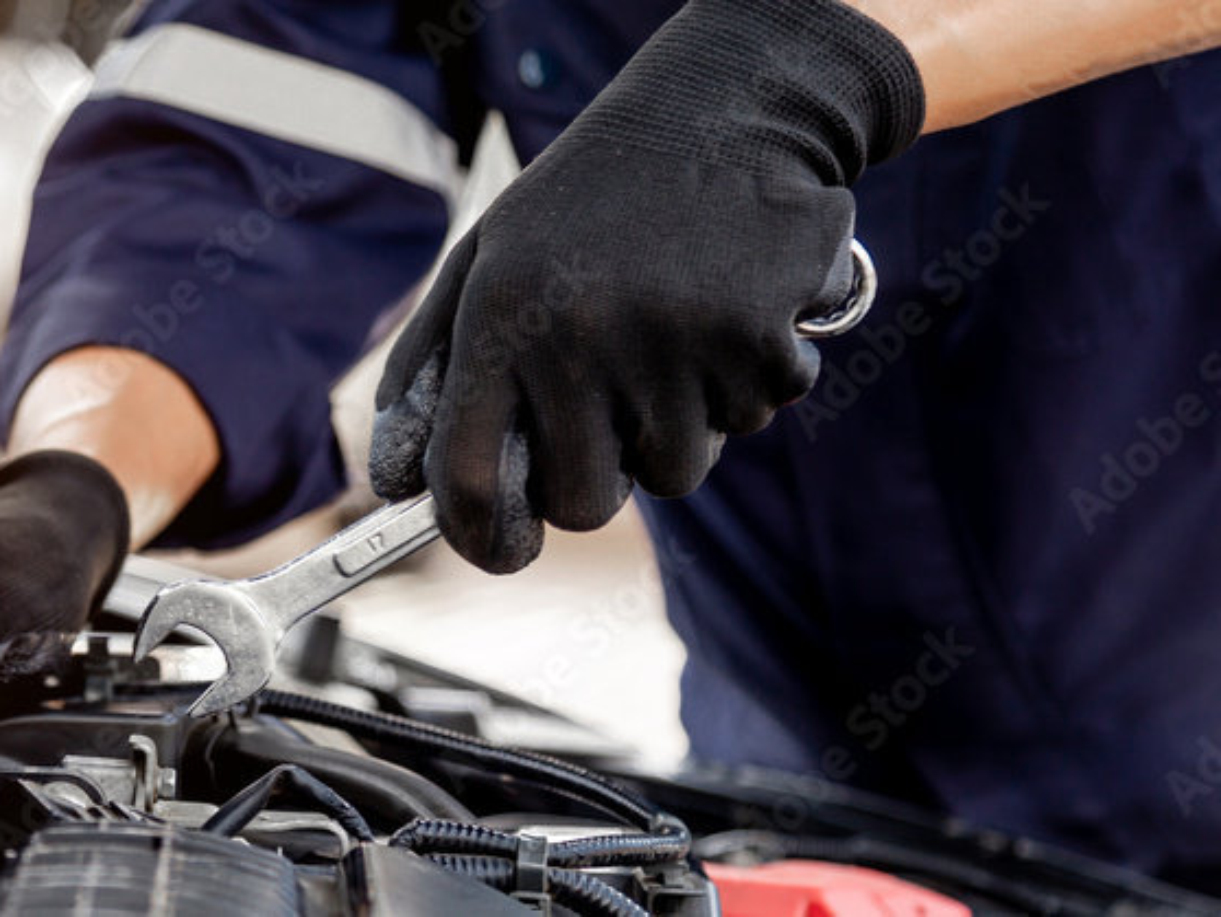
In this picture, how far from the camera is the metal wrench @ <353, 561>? Approximately 20.8 in
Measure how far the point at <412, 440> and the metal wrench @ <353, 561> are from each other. Approximately 1.8 in
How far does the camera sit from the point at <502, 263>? Approximately 20.5 in
